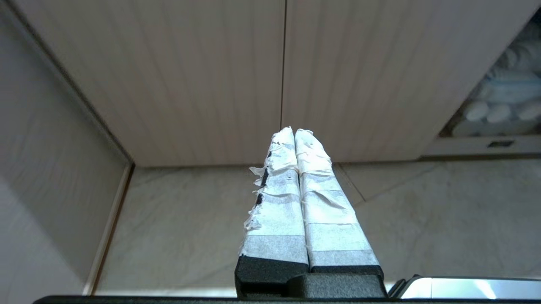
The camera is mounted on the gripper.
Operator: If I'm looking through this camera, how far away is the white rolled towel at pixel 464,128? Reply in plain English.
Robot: Approximately 32.5 in.
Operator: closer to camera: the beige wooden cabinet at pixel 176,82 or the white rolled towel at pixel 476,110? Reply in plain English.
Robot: The closer one is the beige wooden cabinet.
